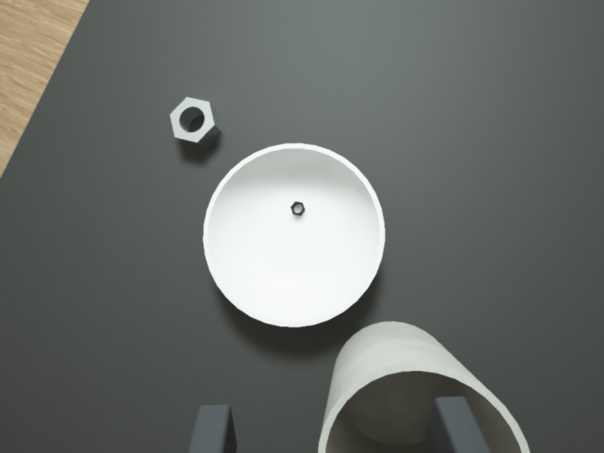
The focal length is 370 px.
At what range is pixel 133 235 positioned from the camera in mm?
292

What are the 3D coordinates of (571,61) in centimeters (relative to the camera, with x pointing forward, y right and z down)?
(25.7, 18.9, -11.6)

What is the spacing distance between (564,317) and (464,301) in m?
0.063

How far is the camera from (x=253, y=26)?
0.966ft

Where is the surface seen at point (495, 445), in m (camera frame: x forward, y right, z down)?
(0.172, 0.091, 0.103)

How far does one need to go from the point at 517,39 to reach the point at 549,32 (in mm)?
22

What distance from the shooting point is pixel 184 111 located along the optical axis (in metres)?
0.278

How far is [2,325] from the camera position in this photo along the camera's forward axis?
0.301 m

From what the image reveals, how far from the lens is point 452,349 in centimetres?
25.0

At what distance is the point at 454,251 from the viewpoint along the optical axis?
0.256 meters

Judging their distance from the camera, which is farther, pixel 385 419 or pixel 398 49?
pixel 398 49

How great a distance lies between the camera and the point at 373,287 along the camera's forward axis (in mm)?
261

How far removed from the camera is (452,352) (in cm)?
25.0

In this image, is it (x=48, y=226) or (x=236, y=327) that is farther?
(x=48, y=226)

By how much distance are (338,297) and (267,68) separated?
185 millimetres

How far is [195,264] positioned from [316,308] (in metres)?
0.102

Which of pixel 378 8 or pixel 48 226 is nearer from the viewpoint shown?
pixel 378 8
